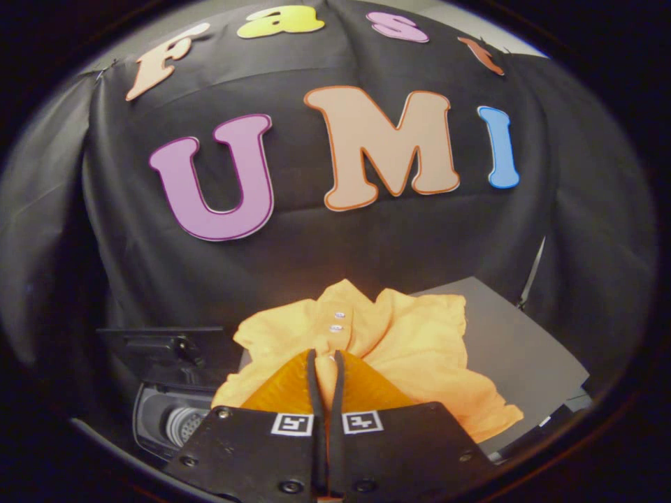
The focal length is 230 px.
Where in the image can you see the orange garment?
[379, 350]

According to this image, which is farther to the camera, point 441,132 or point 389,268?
point 389,268

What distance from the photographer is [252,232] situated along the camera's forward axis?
1.542 feet

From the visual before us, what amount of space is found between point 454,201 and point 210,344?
1.951 ft

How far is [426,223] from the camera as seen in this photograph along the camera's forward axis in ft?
1.61

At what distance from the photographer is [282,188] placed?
42.5 centimetres

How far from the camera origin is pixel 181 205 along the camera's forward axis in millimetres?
420

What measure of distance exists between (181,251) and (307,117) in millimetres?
445

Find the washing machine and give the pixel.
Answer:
(173, 412)

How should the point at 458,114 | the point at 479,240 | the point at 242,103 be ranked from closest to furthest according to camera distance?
the point at 242,103 → the point at 458,114 → the point at 479,240

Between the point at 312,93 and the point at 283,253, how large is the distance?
0.39 metres

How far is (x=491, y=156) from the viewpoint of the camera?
43.8cm

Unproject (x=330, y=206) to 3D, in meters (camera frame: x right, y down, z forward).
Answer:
(-0.010, -0.103, 0.448)

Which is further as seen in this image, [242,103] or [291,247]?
[291,247]

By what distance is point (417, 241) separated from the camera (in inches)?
20.01

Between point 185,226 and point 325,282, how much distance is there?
0.37 meters

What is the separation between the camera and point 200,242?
46.8 cm

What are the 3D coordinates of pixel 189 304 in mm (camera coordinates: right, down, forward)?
(-397, 161, 516)

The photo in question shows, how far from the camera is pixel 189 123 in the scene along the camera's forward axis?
32.2 cm
